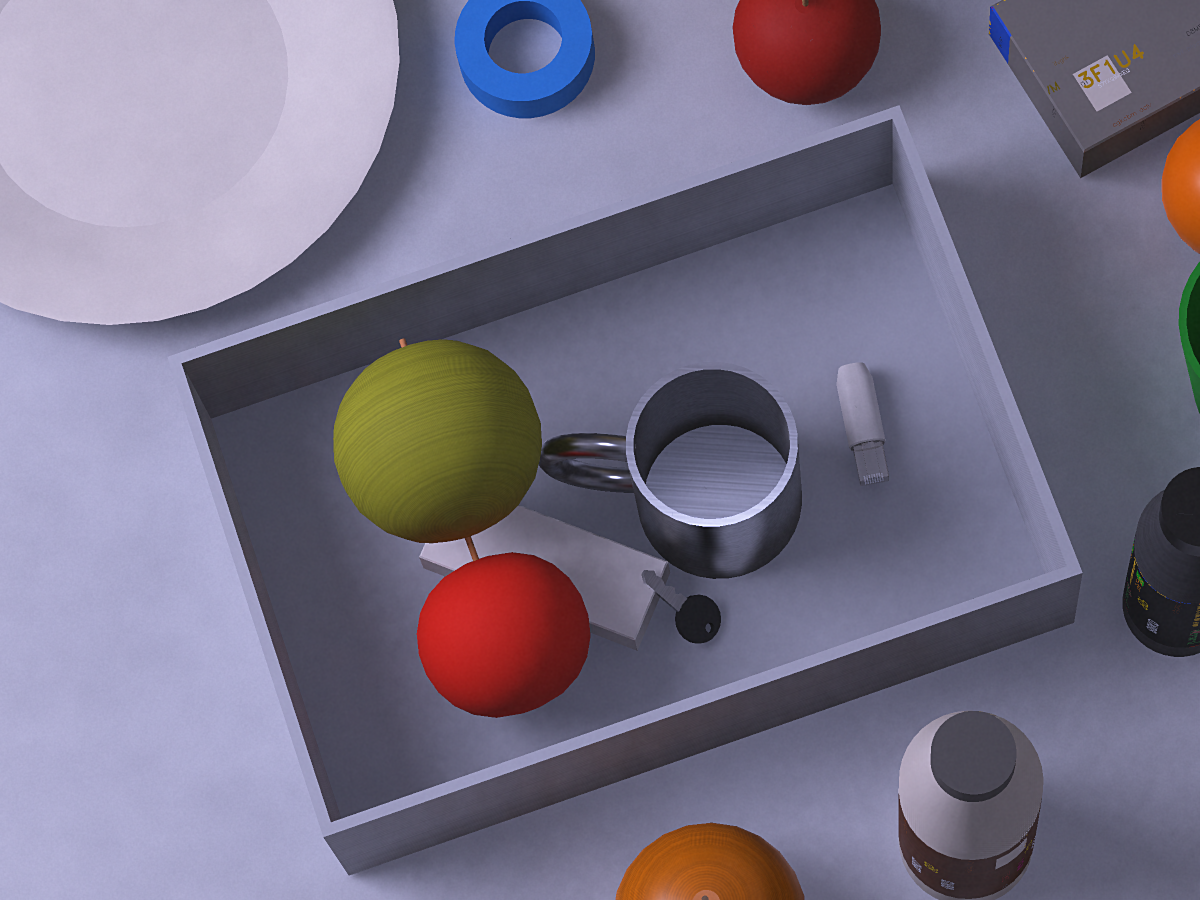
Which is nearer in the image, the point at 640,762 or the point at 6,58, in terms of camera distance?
the point at 640,762

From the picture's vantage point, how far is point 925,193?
1578mm

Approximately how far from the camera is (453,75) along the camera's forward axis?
66.40 inches

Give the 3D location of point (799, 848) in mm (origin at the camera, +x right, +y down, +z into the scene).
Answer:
(77, 154, 1583)

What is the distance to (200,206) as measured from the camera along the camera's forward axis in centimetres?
167.3

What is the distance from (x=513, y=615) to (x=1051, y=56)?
322 mm

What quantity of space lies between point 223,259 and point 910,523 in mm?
297

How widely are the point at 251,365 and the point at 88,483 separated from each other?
92 mm

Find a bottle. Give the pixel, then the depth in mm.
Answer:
(968, 806), 1450 mm

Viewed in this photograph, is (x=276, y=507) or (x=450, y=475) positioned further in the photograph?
(x=276, y=507)

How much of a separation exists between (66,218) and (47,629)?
17.3cm

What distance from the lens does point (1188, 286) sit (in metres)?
1.551

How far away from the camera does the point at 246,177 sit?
167.5 centimetres

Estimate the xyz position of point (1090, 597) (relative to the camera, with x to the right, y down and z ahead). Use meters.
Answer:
(0.192, 0.058, 1.604)

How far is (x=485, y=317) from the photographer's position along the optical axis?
1.644 m

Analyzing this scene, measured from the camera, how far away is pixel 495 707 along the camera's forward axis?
1.553 metres

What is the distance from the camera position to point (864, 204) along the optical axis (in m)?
1.655
